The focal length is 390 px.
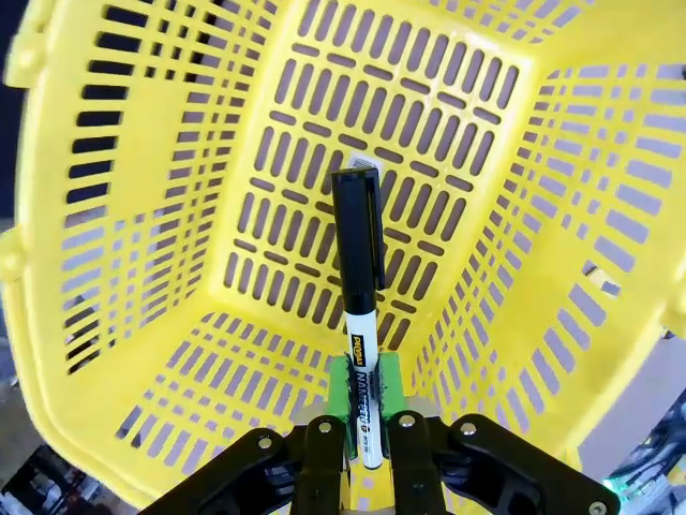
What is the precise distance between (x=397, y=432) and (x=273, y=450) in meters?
0.034

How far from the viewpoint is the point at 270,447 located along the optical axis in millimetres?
95

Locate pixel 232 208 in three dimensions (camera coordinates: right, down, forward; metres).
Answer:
(-0.087, -0.041, 0.300)

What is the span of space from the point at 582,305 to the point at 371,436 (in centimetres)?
10.2

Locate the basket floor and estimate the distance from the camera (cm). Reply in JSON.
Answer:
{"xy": [301, 181], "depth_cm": 28.5}

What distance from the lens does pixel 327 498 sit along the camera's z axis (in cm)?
7.5

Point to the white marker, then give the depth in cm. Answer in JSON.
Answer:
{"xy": [359, 310], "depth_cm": 12.9}

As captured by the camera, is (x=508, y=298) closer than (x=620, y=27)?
No

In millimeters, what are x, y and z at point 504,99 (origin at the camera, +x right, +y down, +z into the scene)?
(117, -115, 245)

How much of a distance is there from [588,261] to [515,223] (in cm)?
8.0

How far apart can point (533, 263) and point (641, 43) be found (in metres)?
0.128

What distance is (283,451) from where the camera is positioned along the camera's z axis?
96mm

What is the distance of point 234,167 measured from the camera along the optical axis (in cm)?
28.5

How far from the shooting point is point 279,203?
294 mm

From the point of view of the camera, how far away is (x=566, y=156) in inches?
7.12

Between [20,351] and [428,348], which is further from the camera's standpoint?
[428,348]

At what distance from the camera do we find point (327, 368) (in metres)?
0.303

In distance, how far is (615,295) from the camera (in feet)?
0.399

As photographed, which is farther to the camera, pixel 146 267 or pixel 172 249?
pixel 172 249
